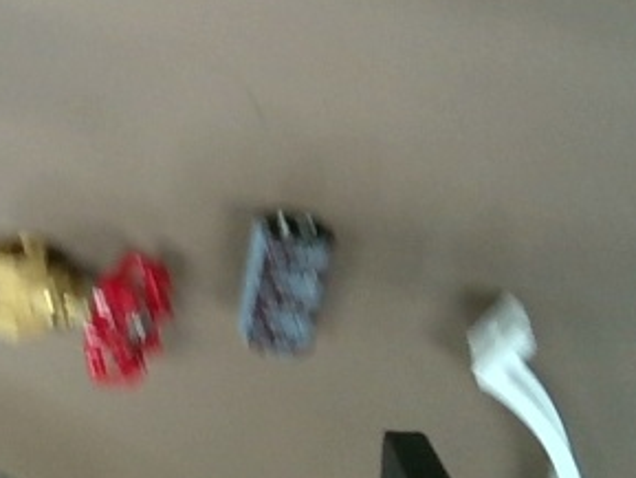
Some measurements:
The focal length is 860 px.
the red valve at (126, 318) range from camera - 0.308 m
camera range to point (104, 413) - 0.373 m
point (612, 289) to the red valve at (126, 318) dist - 0.179 m
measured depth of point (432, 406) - 0.361 m
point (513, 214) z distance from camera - 0.326 m
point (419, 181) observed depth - 0.323 m
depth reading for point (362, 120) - 0.314 m
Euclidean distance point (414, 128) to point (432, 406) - 0.117 m
